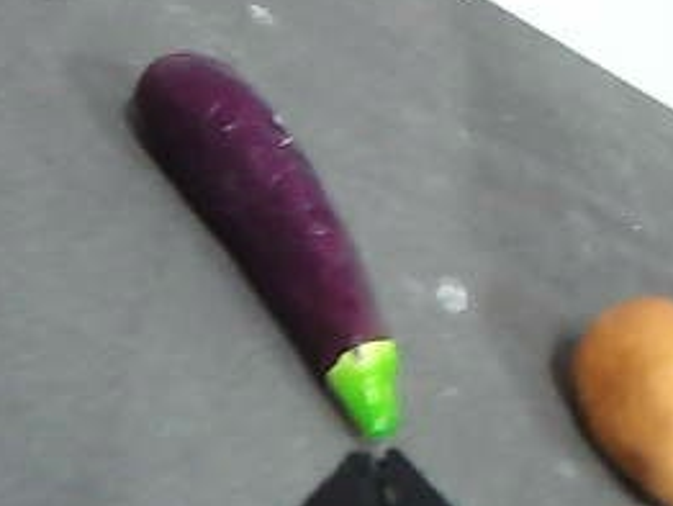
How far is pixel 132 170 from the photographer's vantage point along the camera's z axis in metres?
0.430

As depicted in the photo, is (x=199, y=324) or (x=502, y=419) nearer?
(x=199, y=324)

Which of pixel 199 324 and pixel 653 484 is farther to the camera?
pixel 653 484

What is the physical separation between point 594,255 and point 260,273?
231 mm

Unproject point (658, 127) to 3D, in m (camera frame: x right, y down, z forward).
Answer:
(0.211, -0.083, 0.758)

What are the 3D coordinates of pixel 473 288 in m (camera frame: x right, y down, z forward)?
(0.059, 0.016, 0.500)

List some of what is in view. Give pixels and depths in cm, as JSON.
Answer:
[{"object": "eggplant", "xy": [265, 227], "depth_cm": 40.6}, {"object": "potato", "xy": [669, 401], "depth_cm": 43.1}]

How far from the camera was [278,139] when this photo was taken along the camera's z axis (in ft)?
1.381

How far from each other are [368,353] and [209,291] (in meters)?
0.061

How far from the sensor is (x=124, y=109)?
45.6 cm

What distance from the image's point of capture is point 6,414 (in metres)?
0.323

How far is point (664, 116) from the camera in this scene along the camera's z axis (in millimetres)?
773

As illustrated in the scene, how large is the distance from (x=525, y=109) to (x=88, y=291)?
35.7 centimetres

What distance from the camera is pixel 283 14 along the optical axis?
58.8cm

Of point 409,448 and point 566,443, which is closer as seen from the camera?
point 409,448

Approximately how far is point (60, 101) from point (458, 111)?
0.804 feet

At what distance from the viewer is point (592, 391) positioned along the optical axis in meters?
0.458

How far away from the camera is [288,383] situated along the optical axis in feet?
1.287
